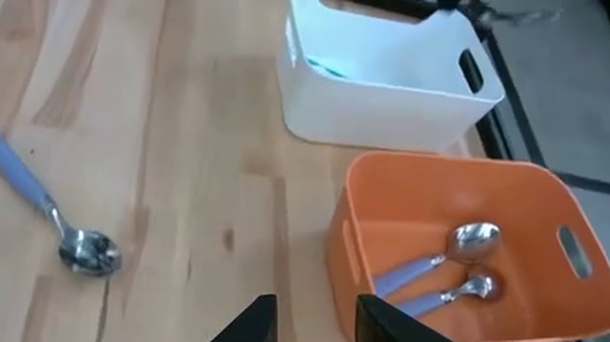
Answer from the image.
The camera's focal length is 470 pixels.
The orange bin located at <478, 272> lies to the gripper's right.
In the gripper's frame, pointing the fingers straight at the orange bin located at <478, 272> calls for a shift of 15.4 cm right and 10.9 cm down.
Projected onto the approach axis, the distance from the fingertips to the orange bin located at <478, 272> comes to 26.6 cm.
